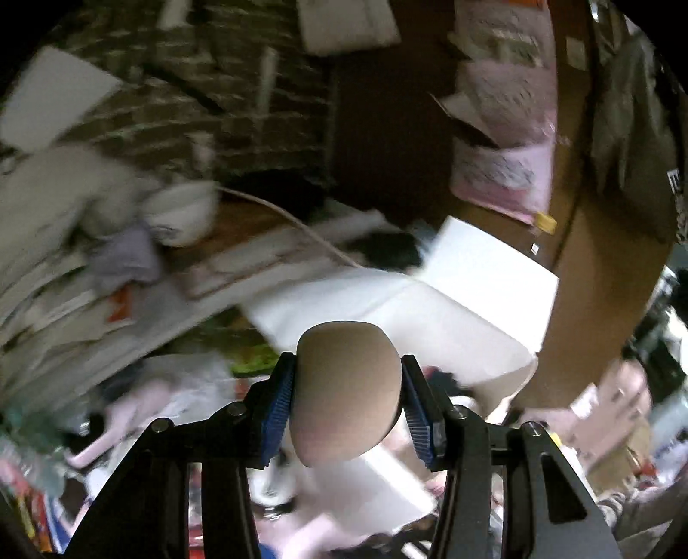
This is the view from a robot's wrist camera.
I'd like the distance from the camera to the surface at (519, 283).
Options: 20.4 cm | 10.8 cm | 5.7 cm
20.4 cm
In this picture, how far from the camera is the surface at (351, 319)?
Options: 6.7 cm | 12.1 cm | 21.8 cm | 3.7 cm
21.8 cm
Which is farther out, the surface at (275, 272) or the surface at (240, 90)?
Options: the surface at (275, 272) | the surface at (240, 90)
the surface at (240, 90)
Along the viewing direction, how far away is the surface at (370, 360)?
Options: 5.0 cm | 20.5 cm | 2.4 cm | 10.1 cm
10.1 cm
